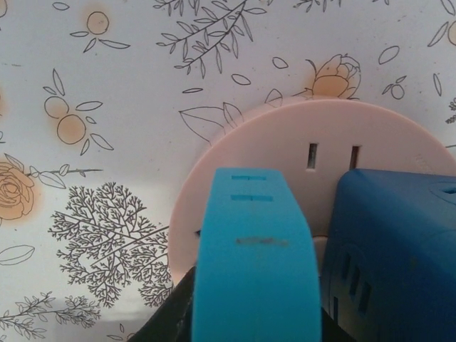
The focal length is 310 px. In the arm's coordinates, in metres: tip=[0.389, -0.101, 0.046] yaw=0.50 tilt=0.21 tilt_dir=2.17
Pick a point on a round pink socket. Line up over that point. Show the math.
Round pink socket: at (320, 152)
Spot straight below the gripper: (242, 231)
Offset right in the picture ≈ 0.028 m
Offset up in the picture ≈ 0.036 m
Picture right, in the arm's axes = (cos(yaw), sin(yaw)) = (cos(0.50), sin(0.50)) = (0.878, 0.479)
Picture up, in the arm's axes = (-sin(yaw), cos(yaw)) = (-0.479, 0.878)
Move = offset right × picture right + offset up × picture up = 0.028 × (0.878, 0.479) + 0.036 × (-0.479, 0.878) = (0.007, 0.045) m
Goal = tip + move = (0.389, -0.101) + (0.007, 0.045) = (0.396, -0.056) m
Distance to move = √(0.007² + 0.045²) = 0.046 m
Already lined up (within 0.02 m)? 0.046 ≥ 0.02, so no
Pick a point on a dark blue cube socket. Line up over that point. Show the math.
Dark blue cube socket: at (429, 256)
Spot straight below the gripper: (242, 231)
Offset right in the picture ≈ 0.038 m
Offset up in the picture ≈ 0.025 m (as if seen from straight overhead; perspective puts the point's pixel below the landing spot)
Picture right, in the arm's axes = (cos(yaw), sin(yaw)) = (cos(0.50), sin(0.50)) = (0.878, 0.479)
Picture up, in the arm's axes = (-sin(yaw), cos(yaw)) = (-0.479, 0.878)
Move = offset right × picture right + offset up × picture up = 0.038 × (0.878, 0.479) + 0.025 × (-0.479, 0.878) = (0.021, 0.040) m
Goal = tip + move = (0.389, -0.101) + (0.021, 0.040) = (0.410, -0.061) m
Distance to move = √(0.021² + 0.040²) = 0.045 m
Already lined up (within 0.02 m)? 0.045 ≥ 0.02, so no
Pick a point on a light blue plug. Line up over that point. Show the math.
Light blue plug: at (255, 263)
Spot straight below the gripper: (242, 231)
Offset right in the picture ≈ 0.004 m
Offset up in the picture ≈ 0.028 m (as if seen from straight overhead; perspective puts the point's pixel below the landing spot)
Picture right, in the arm's axes = (cos(yaw), sin(yaw)) = (cos(0.50), sin(0.50)) = (0.878, 0.479)
Picture up, in the arm's axes = (-sin(yaw), cos(yaw)) = (-0.479, 0.878)
Move = offset right × picture right + offset up × picture up = 0.004 × (0.878, 0.479) + 0.028 × (-0.479, 0.878) = (-0.010, 0.027) m
Goal = tip + move = (0.389, -0.101) + (-0.010, 0.027) = (0.379, -0.074) m
Distance to move = √((-0.010)² + 0.027²) = 0.029 m
Already lined up (within 0.02 m)? 0.029 ≥ 0.02, so no
